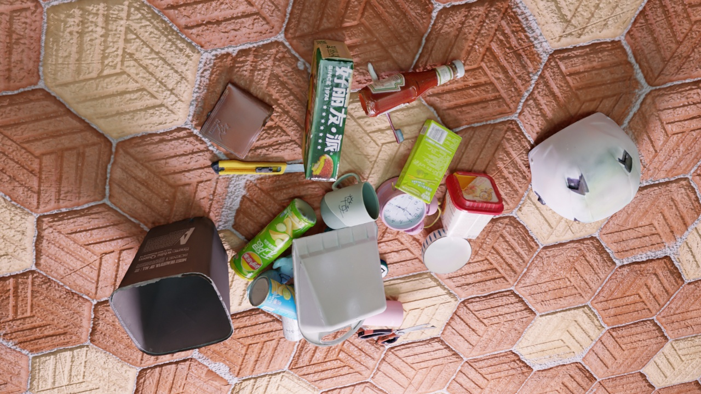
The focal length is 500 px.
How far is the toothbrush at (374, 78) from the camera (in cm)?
99.6
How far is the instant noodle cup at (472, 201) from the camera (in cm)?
111.1
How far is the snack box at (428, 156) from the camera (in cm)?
104.2
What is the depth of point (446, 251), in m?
1.16
